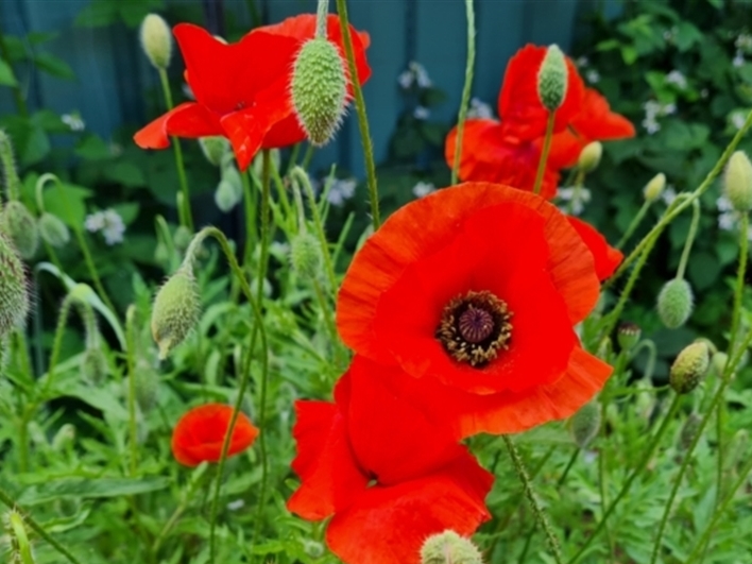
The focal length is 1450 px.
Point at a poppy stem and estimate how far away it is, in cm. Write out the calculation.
Location: (545, 152)
Endpoints: (536, 193), (553, 109)
Span in pixels = sqrt((553 - 536)^2 + (193 - 109)^2) = 86 px
Real span: about 2.4 cm
Depth = focal length * real span / span in pixels = 1450 * 2.4 / 86 = 40.5 cm
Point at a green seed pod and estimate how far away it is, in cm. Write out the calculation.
Location: (319, 89)
Endpoints: (319, 38), (320, 146)
Span in pixels = sqrt((320 - 319)^2 + (146 - 38)^2) = 108 px
Real span: about 2.5 cm
Depth = focal length * real span / span in pixels = 1450 * 2.5 / 108 = 33.6 cm
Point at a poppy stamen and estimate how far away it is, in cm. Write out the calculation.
Location: (475, 328)
Endpoints: (448, 354), (502, 301)
Span in pixels = sqrt((502 - 448)^2 + (354 - 301)^2) = 76 px
Real span: about 1.9 cm
Depth = focal length * real span / span in pixels = 1450 * 1.9 / 76 = 36.2 cm
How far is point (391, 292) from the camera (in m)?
0.340
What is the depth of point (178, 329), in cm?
37.2
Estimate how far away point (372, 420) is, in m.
0.357
